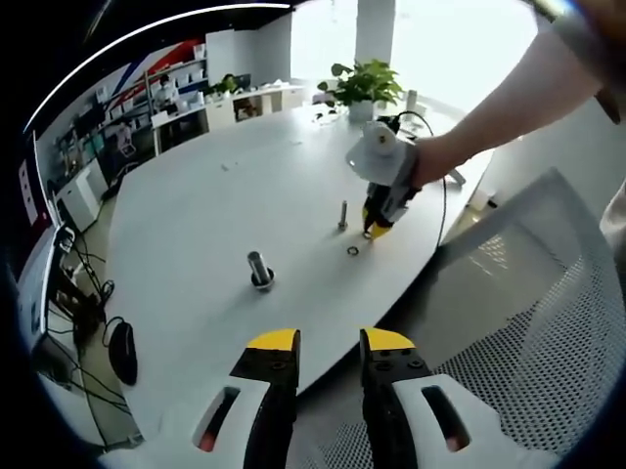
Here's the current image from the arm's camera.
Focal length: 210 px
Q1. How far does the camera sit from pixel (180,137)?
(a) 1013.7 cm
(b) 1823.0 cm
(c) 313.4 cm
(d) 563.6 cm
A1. c

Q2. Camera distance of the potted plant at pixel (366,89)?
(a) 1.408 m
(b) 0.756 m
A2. b

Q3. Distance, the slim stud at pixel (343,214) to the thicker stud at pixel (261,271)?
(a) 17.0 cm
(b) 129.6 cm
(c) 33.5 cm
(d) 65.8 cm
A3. a

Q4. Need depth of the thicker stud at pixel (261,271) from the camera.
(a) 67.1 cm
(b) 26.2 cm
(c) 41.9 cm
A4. b

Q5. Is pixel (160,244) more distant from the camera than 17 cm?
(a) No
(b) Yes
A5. b

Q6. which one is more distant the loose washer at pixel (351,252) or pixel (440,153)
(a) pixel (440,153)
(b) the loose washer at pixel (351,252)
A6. b

